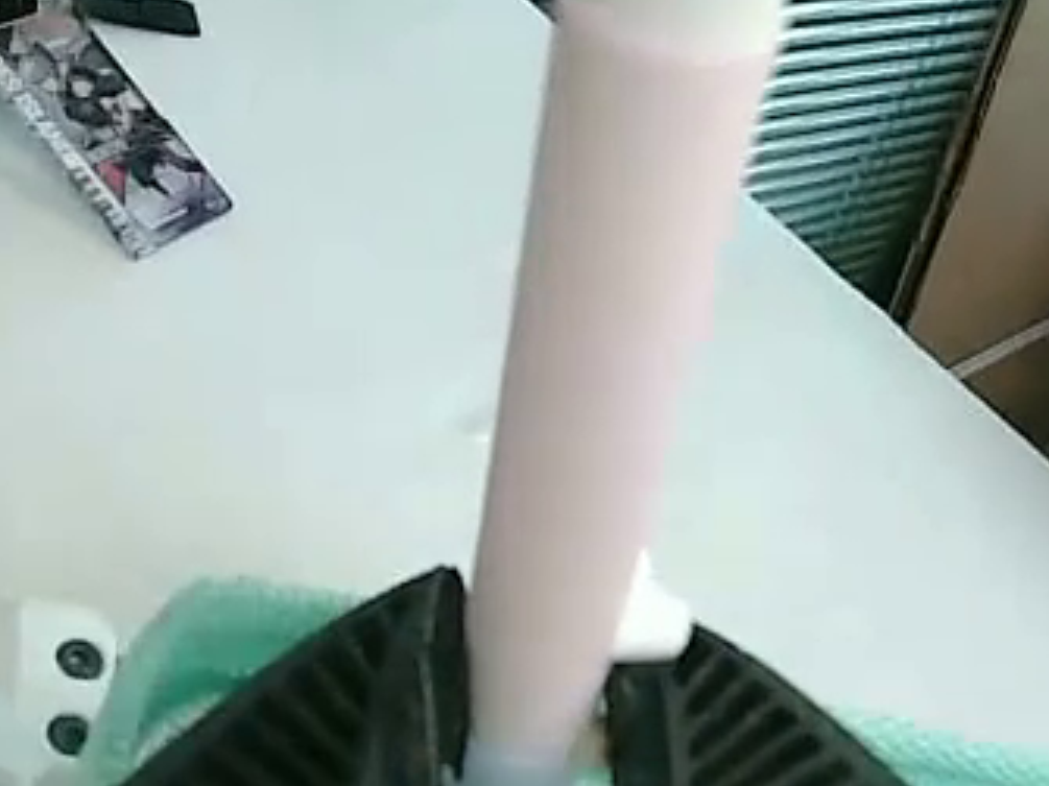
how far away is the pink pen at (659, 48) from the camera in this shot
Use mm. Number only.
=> 92
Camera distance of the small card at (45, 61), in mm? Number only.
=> 491
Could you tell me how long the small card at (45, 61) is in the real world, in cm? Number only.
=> 9.0
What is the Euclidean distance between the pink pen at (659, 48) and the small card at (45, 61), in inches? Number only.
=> 17.8
